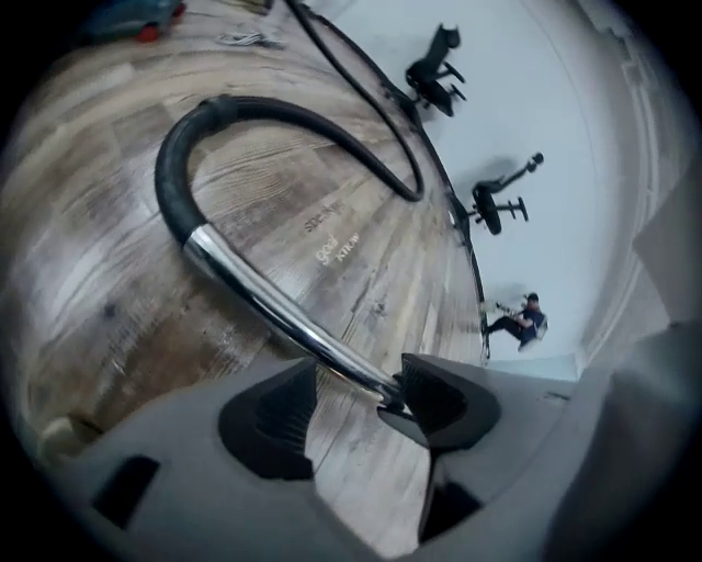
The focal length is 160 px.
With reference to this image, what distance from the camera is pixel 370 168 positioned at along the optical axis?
1.444 ft

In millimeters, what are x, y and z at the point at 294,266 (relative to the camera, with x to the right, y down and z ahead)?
(-87, -19, 225)

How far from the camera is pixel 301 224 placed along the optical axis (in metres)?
0.243

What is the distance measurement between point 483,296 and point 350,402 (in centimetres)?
343.8

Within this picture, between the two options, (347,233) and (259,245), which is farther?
(347,233)

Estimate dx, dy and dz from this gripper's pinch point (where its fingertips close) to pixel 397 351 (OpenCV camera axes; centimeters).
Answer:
(9.3, 12.5, 27.6)

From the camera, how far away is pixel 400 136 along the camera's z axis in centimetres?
74.5

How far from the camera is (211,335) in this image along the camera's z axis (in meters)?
0.124

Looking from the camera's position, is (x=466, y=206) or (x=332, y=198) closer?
(x=332, y=198)

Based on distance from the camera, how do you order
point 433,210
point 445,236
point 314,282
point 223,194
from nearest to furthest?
1. point 223,194
2. point 314,282
3. point 433,210
4. point 445,236

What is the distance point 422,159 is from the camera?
117.5cm

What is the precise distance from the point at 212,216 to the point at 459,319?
1.245 meters

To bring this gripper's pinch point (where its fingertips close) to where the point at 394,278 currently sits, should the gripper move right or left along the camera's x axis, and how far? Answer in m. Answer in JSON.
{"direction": "right", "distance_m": 0.090}

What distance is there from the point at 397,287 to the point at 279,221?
32.3 centimetres

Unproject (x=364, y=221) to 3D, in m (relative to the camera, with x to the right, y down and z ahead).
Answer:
(0.018, -0.135, 0.372)

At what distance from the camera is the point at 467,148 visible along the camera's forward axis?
1425 millimetres

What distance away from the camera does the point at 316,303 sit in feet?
0.795

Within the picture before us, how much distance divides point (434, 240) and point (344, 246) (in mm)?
671

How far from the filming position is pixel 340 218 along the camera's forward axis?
313mm

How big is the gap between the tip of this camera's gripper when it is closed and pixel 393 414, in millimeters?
142

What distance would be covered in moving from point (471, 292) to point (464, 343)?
951 millimetres

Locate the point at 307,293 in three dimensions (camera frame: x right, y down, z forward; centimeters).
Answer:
(-7.1, 2.0, 23.4)

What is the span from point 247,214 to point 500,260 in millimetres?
3106

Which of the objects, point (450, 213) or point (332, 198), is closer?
point (332, 198)

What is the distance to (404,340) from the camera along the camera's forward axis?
0.416 m

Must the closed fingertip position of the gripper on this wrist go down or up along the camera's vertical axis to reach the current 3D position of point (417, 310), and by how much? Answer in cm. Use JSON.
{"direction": "down", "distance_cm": 4.3}

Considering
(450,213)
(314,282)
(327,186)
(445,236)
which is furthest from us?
(450,213)
